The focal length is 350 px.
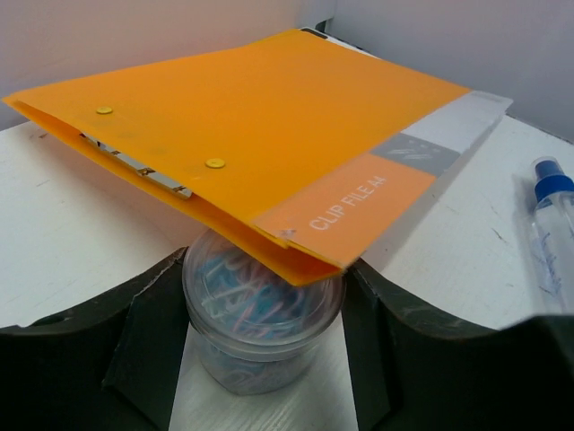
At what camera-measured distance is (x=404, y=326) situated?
0.071 m

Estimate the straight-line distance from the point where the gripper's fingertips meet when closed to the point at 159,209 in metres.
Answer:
0.088

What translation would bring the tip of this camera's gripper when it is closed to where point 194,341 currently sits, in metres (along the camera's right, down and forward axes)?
(-0.032, 0.037, 0.004)

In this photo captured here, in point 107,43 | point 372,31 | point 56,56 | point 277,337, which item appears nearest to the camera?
point 277,337

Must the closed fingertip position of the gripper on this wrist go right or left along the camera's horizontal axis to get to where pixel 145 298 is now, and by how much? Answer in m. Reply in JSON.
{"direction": "left", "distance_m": 0.031}

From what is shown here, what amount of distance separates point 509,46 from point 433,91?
12.4 cm

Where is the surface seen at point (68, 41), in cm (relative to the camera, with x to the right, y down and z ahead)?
(-14.7, -12.3, 24.2)

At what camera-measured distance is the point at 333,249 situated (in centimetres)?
11.3

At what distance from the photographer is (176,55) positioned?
31.5 centimetres

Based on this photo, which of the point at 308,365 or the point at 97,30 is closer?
the point at 308,365

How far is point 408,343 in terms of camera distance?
67 millimetres

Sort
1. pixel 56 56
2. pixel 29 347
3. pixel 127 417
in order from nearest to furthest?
pixel 29 347
pixel 127 417
pixel 56 56

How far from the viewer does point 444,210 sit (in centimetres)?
23.2

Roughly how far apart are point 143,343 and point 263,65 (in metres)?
0.266

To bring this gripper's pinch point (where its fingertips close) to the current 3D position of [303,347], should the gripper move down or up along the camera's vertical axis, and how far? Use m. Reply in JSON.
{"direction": "down", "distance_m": 0.024}

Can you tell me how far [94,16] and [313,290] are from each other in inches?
9.97

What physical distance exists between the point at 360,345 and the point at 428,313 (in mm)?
34

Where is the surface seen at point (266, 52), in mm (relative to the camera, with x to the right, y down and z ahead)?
(-13, -158, 334)

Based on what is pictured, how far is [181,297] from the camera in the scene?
0.124 metres

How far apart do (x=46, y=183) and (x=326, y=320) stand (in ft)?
0.613

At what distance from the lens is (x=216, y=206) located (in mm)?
141

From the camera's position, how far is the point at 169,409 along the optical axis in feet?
0.374

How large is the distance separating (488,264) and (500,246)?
2.0 centimetres

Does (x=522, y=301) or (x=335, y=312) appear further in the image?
(x=522, y=301)

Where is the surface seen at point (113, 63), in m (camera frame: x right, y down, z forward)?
(-0.131, -0.122, 0.275)

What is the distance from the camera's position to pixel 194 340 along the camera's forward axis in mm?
153

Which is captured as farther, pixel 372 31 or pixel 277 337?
pixel 372 31
